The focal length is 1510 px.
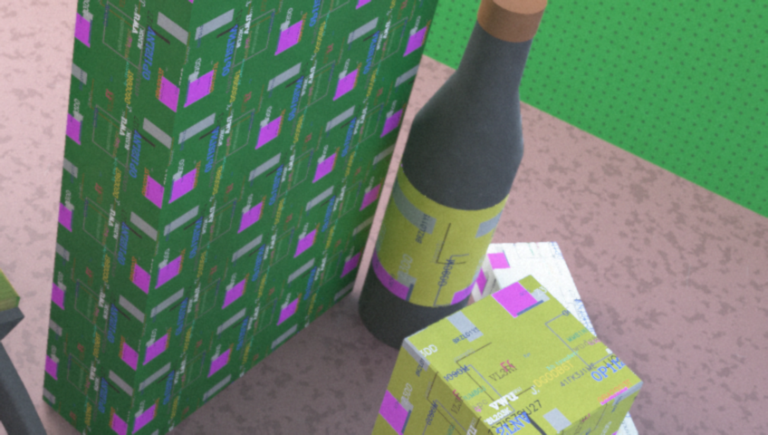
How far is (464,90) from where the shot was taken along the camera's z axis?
0.741m

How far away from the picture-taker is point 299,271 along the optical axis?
790mm

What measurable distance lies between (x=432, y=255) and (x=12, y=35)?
345 mm

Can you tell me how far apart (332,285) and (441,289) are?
0.066 m

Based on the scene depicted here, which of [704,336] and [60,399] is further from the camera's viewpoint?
[704,336]

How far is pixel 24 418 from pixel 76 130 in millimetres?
123

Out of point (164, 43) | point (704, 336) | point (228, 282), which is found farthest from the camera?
point (704, 336)

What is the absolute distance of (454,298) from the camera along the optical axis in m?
0.825

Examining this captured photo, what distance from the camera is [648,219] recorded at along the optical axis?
38.35 inches

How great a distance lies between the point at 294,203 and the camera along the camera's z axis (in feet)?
2.405

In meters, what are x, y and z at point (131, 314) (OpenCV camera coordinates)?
(-0.114, 0.044, 0.680)

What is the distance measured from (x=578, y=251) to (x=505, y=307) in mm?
333

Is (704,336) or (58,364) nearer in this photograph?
(58,364)

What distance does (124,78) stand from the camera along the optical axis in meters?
0.601

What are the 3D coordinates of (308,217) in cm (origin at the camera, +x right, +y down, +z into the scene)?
(-3.8, 0.0, 75.7)

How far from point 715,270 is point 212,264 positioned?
38.6 centimetres

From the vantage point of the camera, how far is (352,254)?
83.8 cm

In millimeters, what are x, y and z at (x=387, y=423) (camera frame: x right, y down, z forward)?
(1, 85, 622)

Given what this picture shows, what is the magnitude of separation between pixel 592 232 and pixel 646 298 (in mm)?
59

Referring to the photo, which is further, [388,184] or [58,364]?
[388,184]

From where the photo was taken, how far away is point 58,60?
961 millimetres

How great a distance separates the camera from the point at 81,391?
2.435 ft

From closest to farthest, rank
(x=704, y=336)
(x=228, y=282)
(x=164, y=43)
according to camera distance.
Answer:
(x=164, y=43), (x=228, y=282), (x=704, y=336)
